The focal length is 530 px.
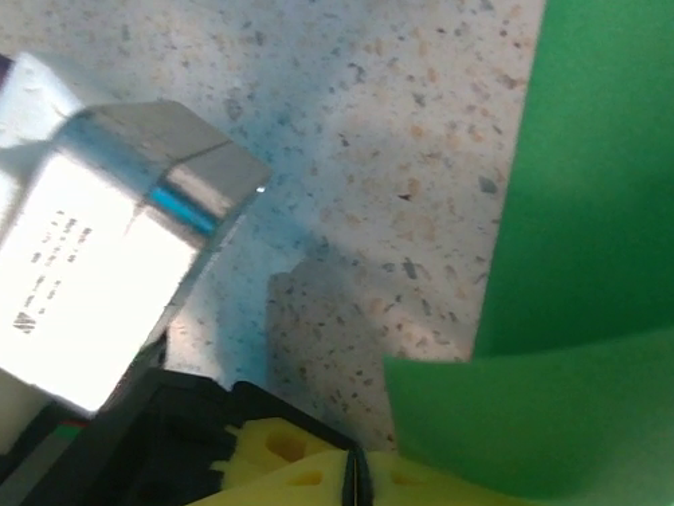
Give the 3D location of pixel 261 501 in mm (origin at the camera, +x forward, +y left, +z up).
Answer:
(69, 10, -34)

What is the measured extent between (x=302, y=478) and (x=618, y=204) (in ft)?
0.22

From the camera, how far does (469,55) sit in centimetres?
10.1

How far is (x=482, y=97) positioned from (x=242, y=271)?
0.09 meters

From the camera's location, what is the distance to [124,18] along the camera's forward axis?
0.18m

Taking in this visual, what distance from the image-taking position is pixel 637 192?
0.09 meters

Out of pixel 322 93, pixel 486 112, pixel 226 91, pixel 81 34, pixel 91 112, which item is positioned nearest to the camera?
pixel 91 112

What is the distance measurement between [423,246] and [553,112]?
3.8 cm

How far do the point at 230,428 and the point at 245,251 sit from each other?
0.06 metres

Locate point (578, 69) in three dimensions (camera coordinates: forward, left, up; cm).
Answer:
(8.9, -4.1, 3.1)

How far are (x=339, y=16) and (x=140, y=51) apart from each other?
0.09 metres

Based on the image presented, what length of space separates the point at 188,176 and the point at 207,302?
11.4cm

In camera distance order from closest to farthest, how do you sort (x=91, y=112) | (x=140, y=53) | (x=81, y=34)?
(x=91, y=112), (x=140, y=53), (x=81, y=34)

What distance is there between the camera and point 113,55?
7.66 inches

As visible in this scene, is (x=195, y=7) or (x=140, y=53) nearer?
(x=195, y=7)

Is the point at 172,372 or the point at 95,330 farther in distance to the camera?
the point at 172,372

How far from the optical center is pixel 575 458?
0.10m

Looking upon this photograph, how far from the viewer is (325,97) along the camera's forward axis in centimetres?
12.8

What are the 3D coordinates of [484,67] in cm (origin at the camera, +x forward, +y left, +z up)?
(10.0, -2.8, 3.5)

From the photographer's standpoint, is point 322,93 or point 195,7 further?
point 195,7

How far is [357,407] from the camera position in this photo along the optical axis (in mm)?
138

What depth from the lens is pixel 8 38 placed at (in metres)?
0.26

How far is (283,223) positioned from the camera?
0.480 ft
